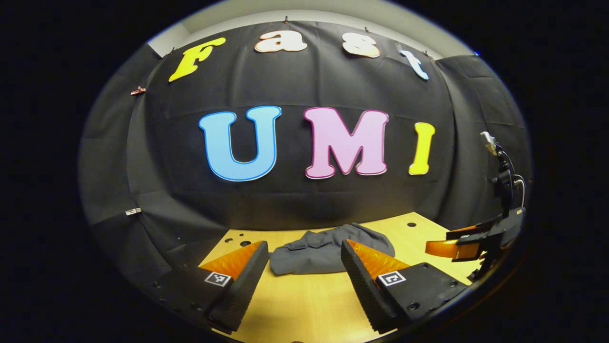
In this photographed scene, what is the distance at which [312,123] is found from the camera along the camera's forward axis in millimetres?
507

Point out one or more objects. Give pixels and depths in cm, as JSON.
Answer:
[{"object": "garment", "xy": [329, 250], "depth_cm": 52.4}, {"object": "black cloth wall", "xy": [304, 81], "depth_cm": 46.5}]

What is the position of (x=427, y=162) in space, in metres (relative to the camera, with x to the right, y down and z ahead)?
(0.627, -0.075, 0.585)

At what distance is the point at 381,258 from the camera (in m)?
0.097

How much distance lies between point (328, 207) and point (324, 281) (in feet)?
1.158

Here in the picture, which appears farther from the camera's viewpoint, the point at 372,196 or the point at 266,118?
the point at 372,196

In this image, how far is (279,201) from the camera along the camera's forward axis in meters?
0.616

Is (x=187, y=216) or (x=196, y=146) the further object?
(x=187, y=216)

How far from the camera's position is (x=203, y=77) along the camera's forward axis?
0.412 m

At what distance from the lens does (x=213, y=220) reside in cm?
64.4

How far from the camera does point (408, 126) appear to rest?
52.8cm

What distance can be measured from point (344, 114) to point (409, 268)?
55.3 cm

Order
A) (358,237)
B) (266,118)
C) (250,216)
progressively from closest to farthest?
(266,118), (358,237), (250,216)

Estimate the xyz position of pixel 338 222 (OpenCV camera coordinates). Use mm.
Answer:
(159, 253, 680)

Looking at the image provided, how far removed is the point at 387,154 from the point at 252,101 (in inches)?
22.68

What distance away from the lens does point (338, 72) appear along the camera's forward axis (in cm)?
45.8

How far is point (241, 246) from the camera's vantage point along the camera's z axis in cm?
56.6

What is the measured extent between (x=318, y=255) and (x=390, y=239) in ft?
1.073
